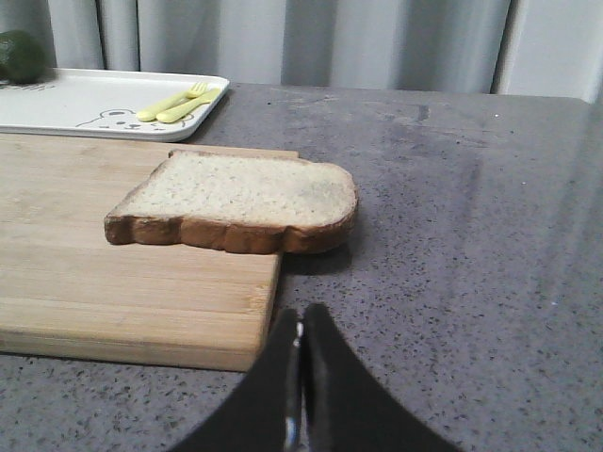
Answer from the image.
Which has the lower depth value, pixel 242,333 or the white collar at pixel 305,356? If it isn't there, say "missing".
missing

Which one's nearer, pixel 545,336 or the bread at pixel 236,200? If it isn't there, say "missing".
pixel 545,336

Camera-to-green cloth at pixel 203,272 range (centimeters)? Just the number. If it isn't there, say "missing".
missing

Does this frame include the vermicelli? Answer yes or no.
no

